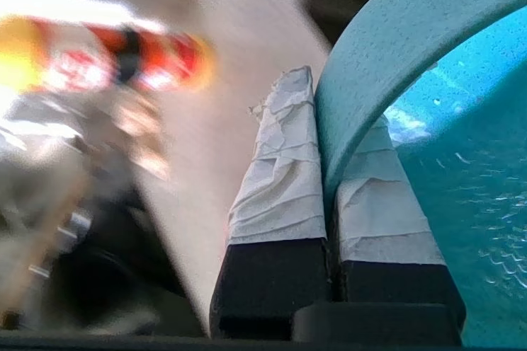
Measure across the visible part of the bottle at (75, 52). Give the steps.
Actual size ≈ 5.1 cm
Edge pixels: (72, 90), (79, 24)
Apparent size = √((79 - 72)² + (90 - 24)²) = 66 px
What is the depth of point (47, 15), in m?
0.423
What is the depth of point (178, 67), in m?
0.427
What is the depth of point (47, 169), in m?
0.619
